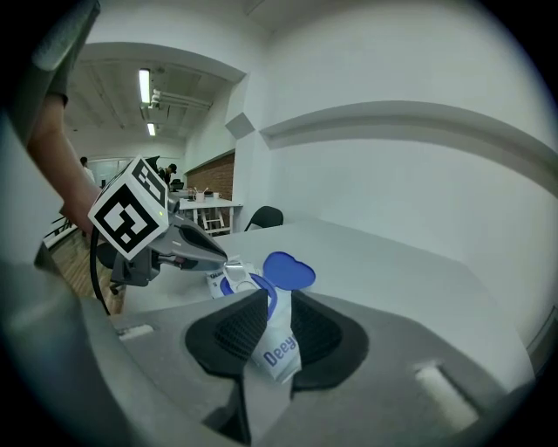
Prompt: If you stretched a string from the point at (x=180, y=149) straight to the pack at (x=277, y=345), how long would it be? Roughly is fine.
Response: ~6689 mm

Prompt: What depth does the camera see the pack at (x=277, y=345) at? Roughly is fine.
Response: The pack at (x=277, y=345) sits about 121 mm away.

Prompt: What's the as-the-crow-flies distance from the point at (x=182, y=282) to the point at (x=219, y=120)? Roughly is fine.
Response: They're about 2610 mm apart.

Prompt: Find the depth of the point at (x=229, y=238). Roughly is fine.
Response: 442 mm, roughly.

